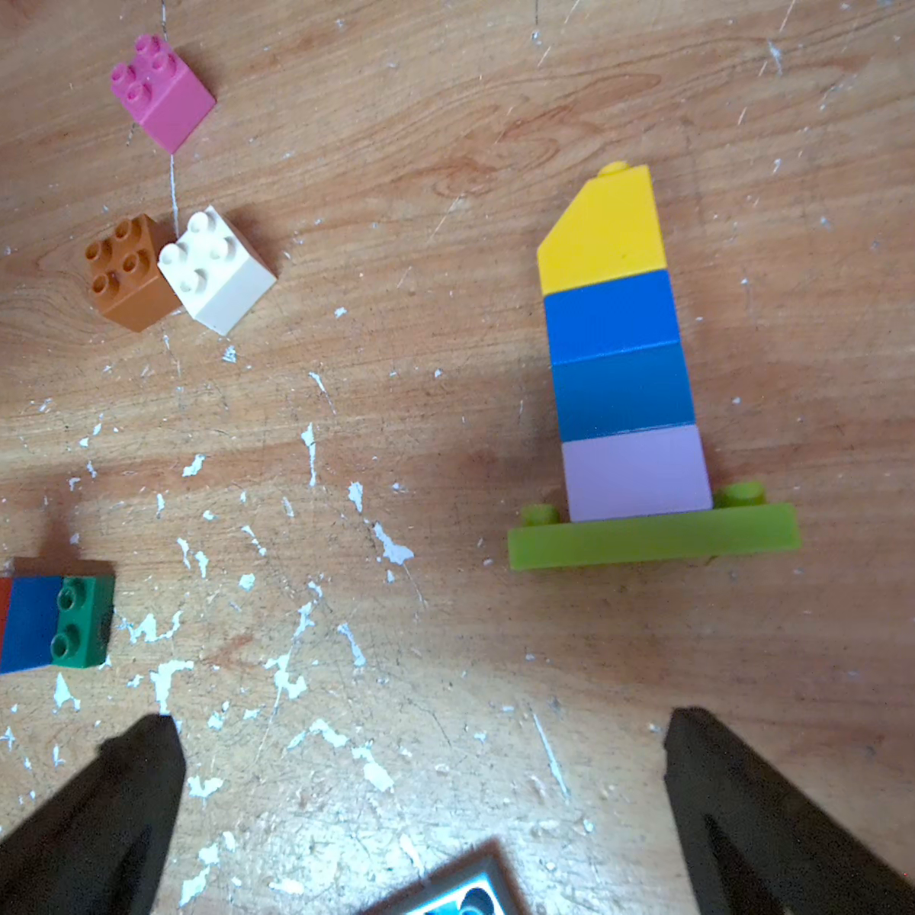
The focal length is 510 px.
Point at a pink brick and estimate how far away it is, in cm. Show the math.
Location: (160, 90)
Edge pixels: (133, 118), (186, 65)
Apparent size = sqrt((186 - 133)**2 + (118 - 65)**2) = 75 px
True size ~ 3.2 cm
Depth = focal length * true size / apparent size = 510 * 3.2 / 75 = 21.8 cm
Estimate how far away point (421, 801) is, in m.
0.157
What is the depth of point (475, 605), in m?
0.163
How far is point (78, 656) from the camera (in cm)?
19.4
